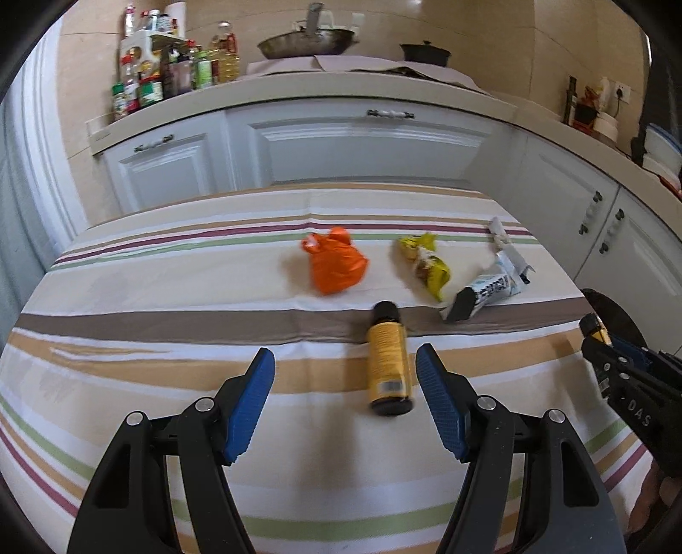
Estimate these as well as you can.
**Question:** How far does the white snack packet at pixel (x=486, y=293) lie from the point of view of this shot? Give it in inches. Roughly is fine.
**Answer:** The camera sees the white snack packet at pixel (x=486, y=293) at a depth of 6in.

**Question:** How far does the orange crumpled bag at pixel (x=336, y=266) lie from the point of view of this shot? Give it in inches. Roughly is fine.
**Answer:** The camera sees the orange crumpled bag at pixel (x=336, y=266) at a depth of 7in.

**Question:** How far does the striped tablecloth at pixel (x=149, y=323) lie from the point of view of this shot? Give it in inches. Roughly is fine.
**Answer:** The camera sees the striped tablecloth at pixel (x=149, y=323) at a depth of 7in.

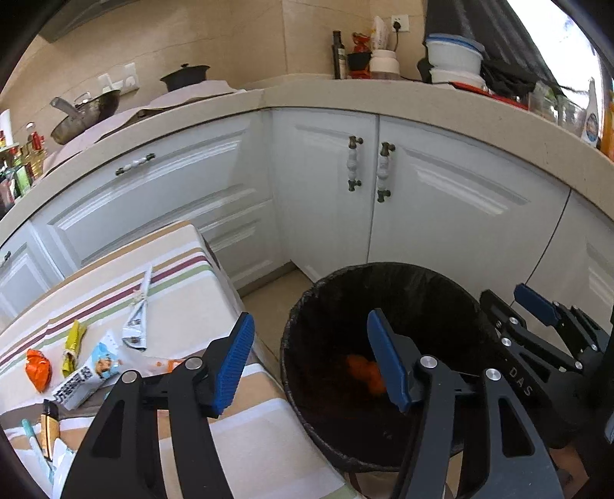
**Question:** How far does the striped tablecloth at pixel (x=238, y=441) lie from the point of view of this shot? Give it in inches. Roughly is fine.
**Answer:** The camera sees the striped tablecloth at pixel (x=238, y=441) at a depth of 4in.

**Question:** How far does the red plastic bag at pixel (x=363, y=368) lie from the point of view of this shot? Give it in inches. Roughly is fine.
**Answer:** The camera sees the red plastic bag at pixel (x=363, y=368) at a depth of 14in.

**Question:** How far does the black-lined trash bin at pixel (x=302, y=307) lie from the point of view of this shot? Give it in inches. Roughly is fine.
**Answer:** The camera sees the black-lined trash bin at pixel (x=302, y=307) at a depth of 11in.

